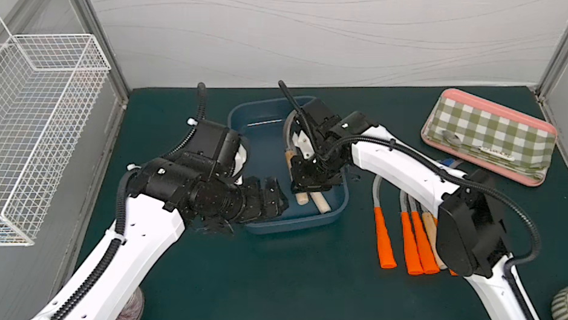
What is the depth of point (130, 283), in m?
0.468
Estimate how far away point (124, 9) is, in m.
1.073
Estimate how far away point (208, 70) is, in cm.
121.3
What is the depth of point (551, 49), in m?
1.178
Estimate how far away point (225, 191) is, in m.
0.638
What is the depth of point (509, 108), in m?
1.195
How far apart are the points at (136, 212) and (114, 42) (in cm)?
77.9
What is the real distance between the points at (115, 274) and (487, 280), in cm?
47.3
